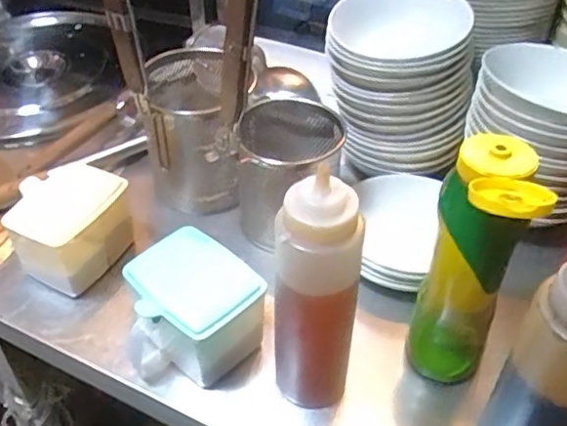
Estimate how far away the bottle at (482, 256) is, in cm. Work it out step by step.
Edge pixels: (524, 141), (414, 370)
Real size ~ 20.6 cm
Size in the image = sqrt((524 - 414)**2 + (370 - 141)**2) = 254 px
Focal length ~ 620 px
Depth = focal length * real size / size in the image = 620 * 20.6 / 254 = 50.3 cm
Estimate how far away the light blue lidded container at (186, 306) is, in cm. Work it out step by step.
Edge pixels: (196, 228), (197, 384)
Real size ~ 15.0 cm
Size in the image = sqrt((197 - 196)**2 + (384 - 228)**2) = 156 px
Depth = focal length * real size / size in the image = 620 * 15.0 / 156 = 59.6 cm
